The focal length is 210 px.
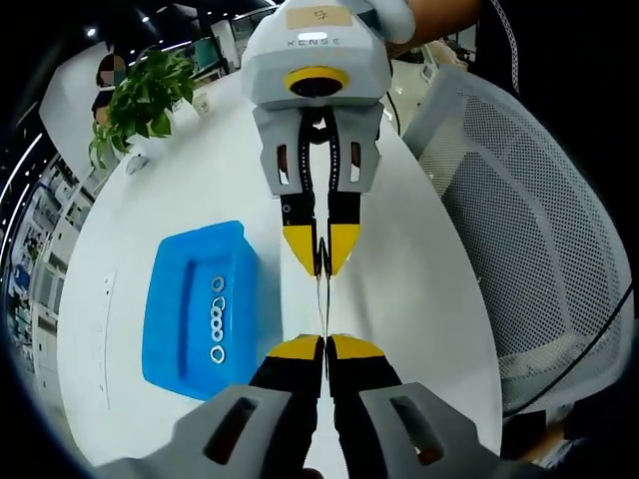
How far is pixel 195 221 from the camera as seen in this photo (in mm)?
280

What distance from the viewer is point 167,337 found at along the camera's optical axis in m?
0.165

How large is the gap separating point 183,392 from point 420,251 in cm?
26.7

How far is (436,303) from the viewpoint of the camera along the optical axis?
0.174 meters

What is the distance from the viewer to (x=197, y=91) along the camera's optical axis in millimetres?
1038

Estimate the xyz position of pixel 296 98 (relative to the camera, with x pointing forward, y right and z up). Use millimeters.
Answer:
(93, -15, 75)

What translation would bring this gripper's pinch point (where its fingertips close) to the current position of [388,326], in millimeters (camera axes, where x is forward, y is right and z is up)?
(56, 55, -20)

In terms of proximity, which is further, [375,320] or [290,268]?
[290,268]

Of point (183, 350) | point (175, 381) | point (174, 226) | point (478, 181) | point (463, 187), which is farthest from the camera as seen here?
point (174, 226)

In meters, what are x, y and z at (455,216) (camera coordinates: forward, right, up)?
(0.279, 0.205, 0.037)

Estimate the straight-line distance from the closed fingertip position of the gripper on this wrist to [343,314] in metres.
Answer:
0.071

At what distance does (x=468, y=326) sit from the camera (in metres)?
0.155

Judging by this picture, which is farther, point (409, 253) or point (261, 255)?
point (261, 255)

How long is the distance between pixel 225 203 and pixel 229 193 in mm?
21

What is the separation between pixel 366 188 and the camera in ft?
0.438

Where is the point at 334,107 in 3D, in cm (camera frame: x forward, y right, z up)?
(11.3, 0.7, 8.3)

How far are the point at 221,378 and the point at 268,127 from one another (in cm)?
22.4

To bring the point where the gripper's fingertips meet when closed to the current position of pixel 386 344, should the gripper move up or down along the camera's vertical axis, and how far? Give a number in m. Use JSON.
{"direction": "down", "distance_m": 0.034}

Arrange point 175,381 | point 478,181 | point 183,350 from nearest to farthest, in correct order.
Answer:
1. point 175,381
2. point 183,350
3. point 478,181

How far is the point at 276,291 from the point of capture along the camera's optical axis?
0.205 metres

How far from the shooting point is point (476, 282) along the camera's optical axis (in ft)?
0.576

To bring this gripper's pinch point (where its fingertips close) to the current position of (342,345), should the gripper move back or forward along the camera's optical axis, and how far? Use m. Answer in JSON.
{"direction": "back", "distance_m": 0.023}

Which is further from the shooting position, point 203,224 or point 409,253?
point 203,224

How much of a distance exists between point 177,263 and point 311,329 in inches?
7.18

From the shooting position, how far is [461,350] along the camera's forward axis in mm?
145

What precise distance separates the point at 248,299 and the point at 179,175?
36.5cm

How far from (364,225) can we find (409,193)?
0.079 m
